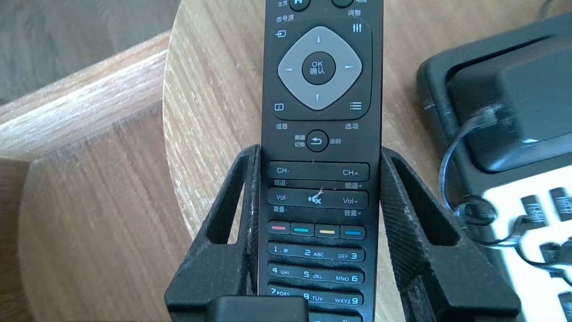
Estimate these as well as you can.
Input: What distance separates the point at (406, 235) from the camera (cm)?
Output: 8.1
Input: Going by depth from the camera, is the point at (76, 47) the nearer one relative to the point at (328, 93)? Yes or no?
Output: no
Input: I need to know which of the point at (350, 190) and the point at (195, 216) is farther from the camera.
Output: point at (195, 216)
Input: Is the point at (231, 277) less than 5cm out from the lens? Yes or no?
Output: no
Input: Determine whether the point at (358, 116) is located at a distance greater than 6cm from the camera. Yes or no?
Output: yes
